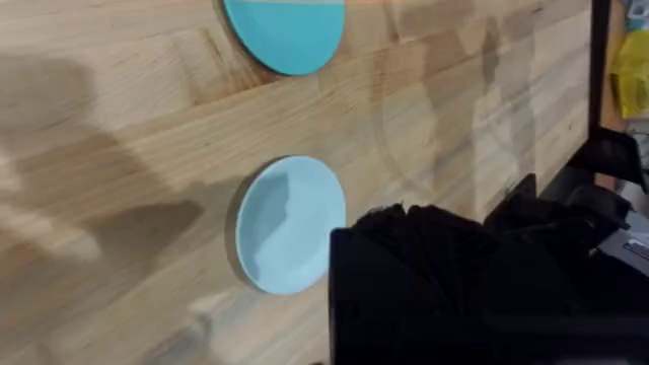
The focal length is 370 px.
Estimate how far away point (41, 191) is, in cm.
19.5
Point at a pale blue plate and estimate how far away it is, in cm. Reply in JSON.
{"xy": [291, 211], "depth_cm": 30.9}
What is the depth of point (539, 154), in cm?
71.4
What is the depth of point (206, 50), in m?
0.248
